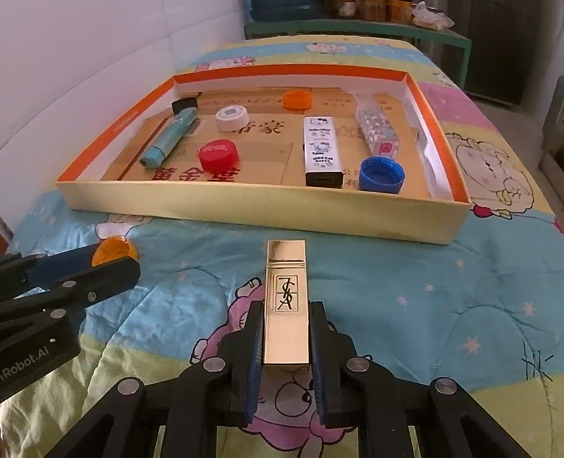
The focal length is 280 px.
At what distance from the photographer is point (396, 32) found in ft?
2.415

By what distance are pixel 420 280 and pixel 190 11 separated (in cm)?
69.5

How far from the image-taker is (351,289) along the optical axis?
13.6 cm

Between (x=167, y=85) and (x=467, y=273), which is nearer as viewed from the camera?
(x=467, y=273)

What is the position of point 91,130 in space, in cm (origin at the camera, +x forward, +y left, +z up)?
(30.9, 26.2, 13.7)

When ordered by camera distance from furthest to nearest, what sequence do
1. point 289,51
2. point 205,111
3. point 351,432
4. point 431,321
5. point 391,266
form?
1. point 289,51
2. point 205,111
3. point 391,266
4. point 431,321
5. point 351,432

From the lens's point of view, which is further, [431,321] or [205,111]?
[205,111]

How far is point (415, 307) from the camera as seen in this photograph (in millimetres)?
125

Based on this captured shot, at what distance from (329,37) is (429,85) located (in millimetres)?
374

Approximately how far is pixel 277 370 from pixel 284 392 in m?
0.011

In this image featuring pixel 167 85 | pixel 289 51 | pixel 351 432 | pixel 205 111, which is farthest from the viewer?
pixel 289 51

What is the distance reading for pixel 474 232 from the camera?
0.497ft

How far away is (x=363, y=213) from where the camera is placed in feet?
0.469

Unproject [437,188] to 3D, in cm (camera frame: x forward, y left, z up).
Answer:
(17.3, -10.6, 2.8)

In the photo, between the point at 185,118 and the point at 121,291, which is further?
the point at 185,118

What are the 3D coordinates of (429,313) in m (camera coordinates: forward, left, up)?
(0.122, -0.072, -0.041)

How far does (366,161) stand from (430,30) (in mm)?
949

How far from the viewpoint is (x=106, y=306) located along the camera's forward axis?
14.1 cm

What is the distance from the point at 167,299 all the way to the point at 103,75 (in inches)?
14.46

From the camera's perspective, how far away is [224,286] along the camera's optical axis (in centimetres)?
14.4

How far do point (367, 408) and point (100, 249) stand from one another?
0.165 meters

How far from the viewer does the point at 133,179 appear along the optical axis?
22.0cm

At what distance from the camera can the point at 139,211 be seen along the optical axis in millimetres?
181
